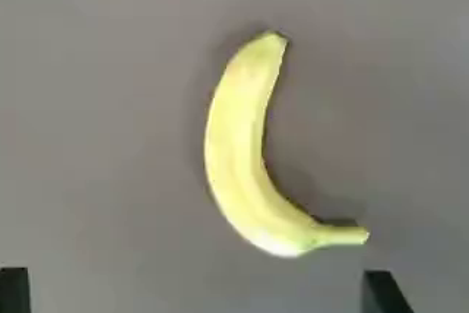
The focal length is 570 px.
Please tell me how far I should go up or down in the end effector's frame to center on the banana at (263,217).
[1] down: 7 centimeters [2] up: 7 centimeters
[1] down: 7 centimeters

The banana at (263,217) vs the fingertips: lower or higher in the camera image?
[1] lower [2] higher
[2] higher

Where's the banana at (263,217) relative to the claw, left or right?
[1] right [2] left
[1] right

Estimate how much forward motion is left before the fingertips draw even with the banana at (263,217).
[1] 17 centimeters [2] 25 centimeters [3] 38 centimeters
[2] 25 centimeters

